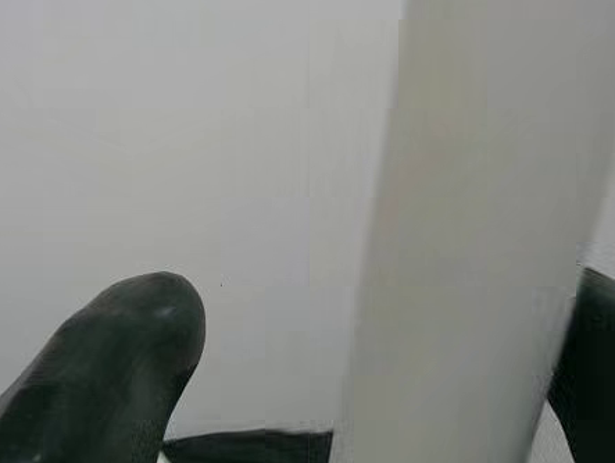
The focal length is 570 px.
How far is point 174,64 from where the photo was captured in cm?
46.1

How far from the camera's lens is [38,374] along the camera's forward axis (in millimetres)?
62

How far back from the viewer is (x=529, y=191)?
68 millimetres

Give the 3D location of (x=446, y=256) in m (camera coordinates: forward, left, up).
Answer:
(0.074, -0.018, -0.003)

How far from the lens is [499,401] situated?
7.4 cm

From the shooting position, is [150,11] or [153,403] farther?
[150,11]

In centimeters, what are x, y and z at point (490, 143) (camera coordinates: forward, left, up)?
(6.6, -2.1, 1.0)

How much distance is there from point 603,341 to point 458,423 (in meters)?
0.022

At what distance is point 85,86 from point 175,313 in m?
0.400

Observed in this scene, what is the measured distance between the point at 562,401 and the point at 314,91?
470 mm

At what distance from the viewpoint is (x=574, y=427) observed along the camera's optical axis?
0.250 feet

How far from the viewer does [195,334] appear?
8.7 cm

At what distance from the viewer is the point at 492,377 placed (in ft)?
0.240

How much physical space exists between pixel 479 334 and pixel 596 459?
0.023 metres

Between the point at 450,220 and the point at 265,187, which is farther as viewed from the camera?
the point at 265,187

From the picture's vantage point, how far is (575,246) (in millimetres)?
73

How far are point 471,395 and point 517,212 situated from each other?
1.00 inches

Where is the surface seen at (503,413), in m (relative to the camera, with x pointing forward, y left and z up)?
(0.074, -0.026, -0.025)

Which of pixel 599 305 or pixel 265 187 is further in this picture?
pixel 265 187

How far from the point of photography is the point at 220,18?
0.469 meters
